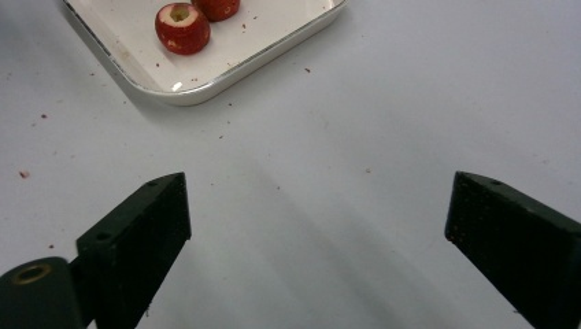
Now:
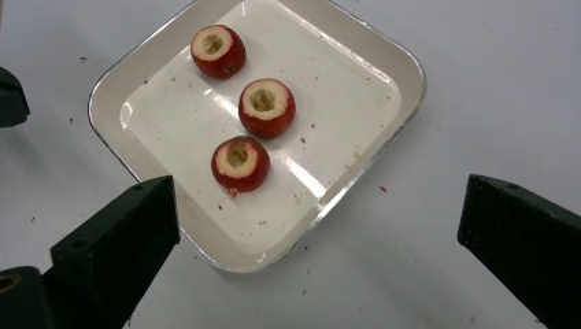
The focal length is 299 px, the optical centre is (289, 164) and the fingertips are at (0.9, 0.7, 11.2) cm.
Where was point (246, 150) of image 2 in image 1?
[188, 11]
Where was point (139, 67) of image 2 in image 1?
out of view
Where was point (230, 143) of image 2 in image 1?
[176, 4]
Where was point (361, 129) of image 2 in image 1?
[295, 25]
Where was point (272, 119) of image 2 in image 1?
out of view
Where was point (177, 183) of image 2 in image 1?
[121, 43]
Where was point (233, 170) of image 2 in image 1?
[173, 22]
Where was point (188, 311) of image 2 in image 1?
[106, 142]
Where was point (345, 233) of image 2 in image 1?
[268, 98]
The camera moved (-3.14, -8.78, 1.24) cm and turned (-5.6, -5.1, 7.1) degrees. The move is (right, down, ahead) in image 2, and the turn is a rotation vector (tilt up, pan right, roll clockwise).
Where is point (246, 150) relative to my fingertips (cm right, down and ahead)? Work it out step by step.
In image 1: (188, 11)
Lens distortion: small
With the camera's turn undone = (188, 11) rotated by (5.6, 5.1, -7.1) degrees = (192, -10)
Shift in y = -10 - 150 = -160 px
Pixels from centre = -10 - 164 = -174 px
Depth = (focal length × move down - pixels from centre × move ahead) / shift = (299 × (-8.78) - (-174) × 1.24) / (-160) = (-2625.22 - (-215.76)) / (-160) = -2409.46 / (-160) = 15.1 cm
Right of the camera = (x - centre x) × depth / focal length = (246 - 289) × 15.1 / 299 = -2.2 cm
Down from the camera = (y - centre y) × depth / focal length = (150 - 164) × 15.1 / 299 = -0.7 cm
Offset = (right, down, depth) - fingertips = (-2.2, -0.7, 15.1) - (0.9, 0.7, 11.2) = (-3.1, -1.4, 3.9) cm
Would the fingertips close on that exact spot? no
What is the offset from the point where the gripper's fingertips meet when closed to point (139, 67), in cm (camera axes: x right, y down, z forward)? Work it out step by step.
In image 1: out of view, so can't triangulate
Depth by eye ≈ 18.6 cm
Right of the camera ≈ -9.5 cm
Down from the camera ≈ -6.1 cm
Offset = (right, down, depth) - fingertips = (-9.5, -6.1, 18.6) - (0.9, 0.7, 11.2) = (-10.4, -6.8, 7.4) cm
Would the fingertips close on that exact spot? no
